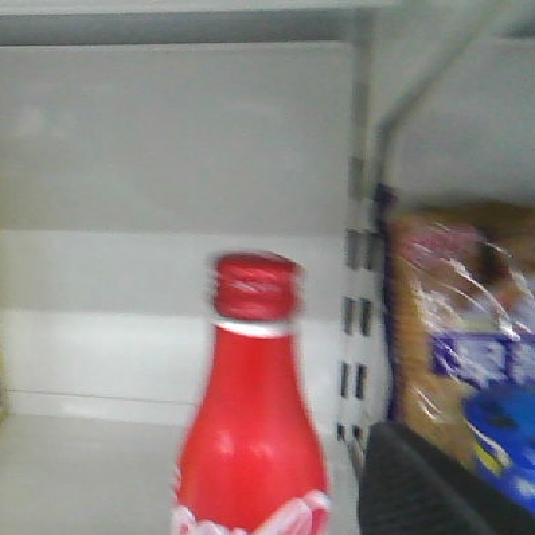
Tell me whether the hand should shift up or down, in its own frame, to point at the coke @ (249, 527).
down

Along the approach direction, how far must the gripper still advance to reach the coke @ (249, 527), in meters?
approx. 0.071 meters

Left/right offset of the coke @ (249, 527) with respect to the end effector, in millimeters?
right 26 millimeters

